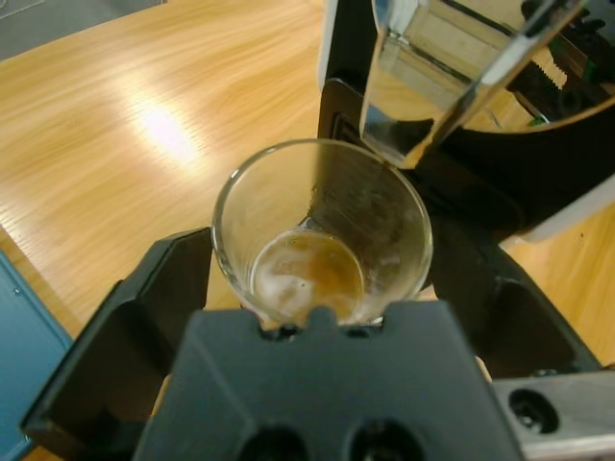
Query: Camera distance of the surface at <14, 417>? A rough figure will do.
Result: 5 in
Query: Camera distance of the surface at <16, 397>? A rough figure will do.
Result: 6 in
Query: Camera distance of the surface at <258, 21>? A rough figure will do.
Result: 13 in
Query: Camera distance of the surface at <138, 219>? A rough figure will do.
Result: 8 in
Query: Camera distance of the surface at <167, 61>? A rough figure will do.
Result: 11 in
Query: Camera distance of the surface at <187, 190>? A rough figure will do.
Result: 8 in
